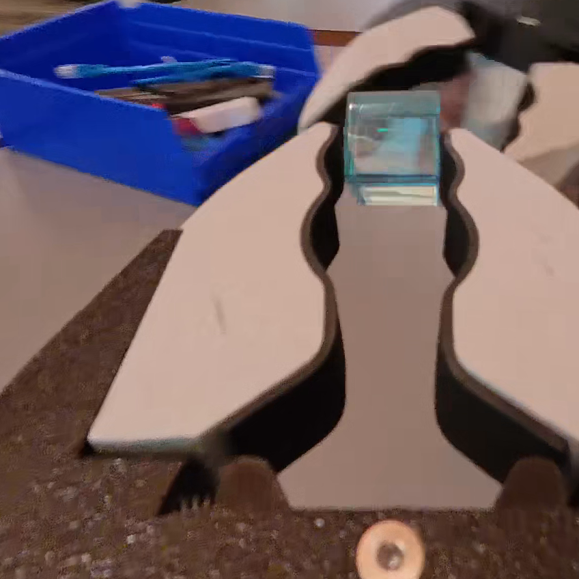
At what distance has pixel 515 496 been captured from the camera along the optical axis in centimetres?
5.9

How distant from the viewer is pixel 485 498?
29.3 centimetres

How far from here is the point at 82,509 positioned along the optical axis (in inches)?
2.63

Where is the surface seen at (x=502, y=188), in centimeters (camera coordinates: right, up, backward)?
(4.0, 1.9, -9.6)

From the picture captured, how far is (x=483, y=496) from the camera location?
29.5 cm

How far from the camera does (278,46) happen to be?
573mm

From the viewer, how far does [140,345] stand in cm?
8.1

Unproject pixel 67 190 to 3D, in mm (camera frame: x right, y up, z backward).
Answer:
(-201, 102, -556)

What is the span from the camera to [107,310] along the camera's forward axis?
87mm

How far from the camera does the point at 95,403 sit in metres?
0.075

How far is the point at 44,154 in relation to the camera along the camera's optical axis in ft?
1.942
